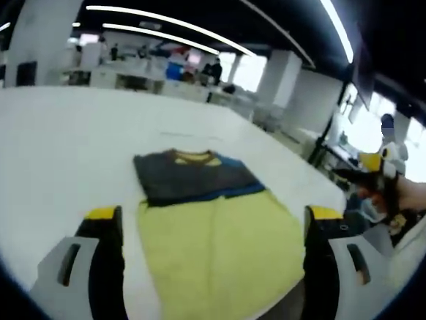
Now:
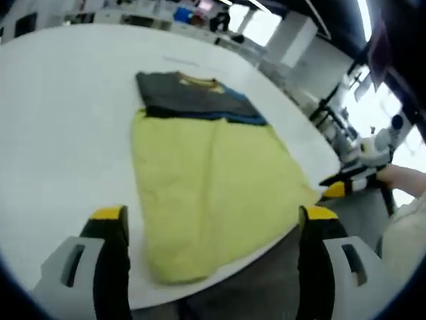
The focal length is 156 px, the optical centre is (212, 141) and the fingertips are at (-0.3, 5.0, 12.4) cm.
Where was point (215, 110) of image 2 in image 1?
[212, 188]
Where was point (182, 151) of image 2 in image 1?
[185, 238]
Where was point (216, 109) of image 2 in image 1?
[213, 187]
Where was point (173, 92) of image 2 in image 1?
[171, 177]
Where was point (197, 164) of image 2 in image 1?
[200, 248]
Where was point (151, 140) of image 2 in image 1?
[156, 230]
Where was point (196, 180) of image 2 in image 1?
[201, 264]
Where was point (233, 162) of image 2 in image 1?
[234, 239]
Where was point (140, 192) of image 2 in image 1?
[153, 278]
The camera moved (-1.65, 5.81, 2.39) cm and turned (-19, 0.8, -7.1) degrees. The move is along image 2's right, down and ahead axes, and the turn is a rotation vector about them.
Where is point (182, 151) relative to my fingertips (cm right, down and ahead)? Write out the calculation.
Match in image 1: (185, 238)
Lens distortion: too large to triangulate
Depth by eye ≈ 22.4 cm
Right of the camera = (x - centre x) · depth / focal length = (182 - 212) · 22.4 / 156 = -4.3 cm
Down from the camera = (y - centre y) · depth / focal length = (151 - 141) · 22.4 / 156 = 1.4 cm
From the fingertips = (right, down, depth) - fingertips = (-4.3, 1.4, 22.4) - (-0.3, 5.0, 12.4) = (-4.0, -3.6, 10.0) cm
If I closed now, would that point be between the fingertips? no
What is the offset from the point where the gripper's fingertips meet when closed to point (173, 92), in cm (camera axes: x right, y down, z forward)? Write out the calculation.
Match in image 1: (171, 177)
Lens distortion: too large to triangulate
Depth by eye ≈ 31.3 cm
Right of the camera ≈ -8.3 cm
Down from the camera ≈ -10.4 cm
From the fingertips = (right, down, depth) - fingertips = (-8.3, -10.4, 31.3) - (-0.3, 5.0, 12.4) = (-8.0, -15.4, 18.9) cm
If I closed now, would that point be between the fingertips? no
